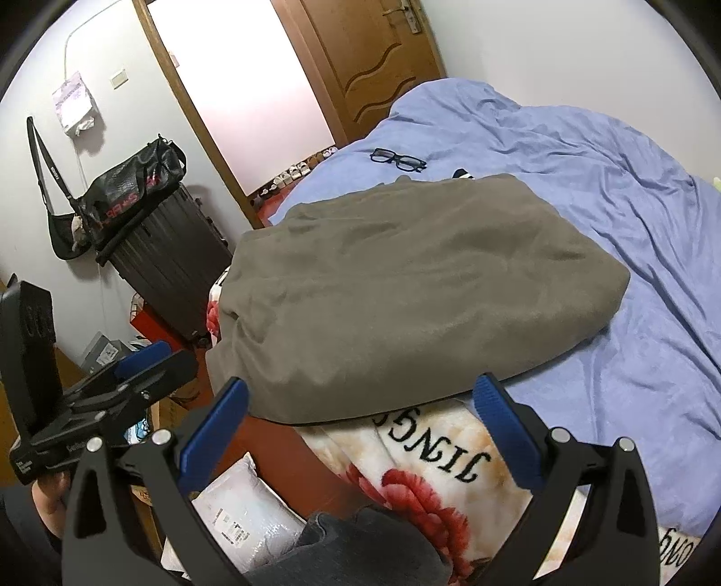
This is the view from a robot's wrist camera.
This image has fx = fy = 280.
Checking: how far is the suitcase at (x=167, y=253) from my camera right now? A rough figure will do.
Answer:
about 89 centimetres
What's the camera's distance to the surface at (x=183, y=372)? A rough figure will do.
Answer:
about 14 centimetres
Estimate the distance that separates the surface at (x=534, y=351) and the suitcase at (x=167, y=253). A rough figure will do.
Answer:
about 118 centimetres
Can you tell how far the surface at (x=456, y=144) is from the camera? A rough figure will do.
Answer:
about 57 centimetres
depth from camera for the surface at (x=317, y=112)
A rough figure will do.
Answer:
about 220 centimetres
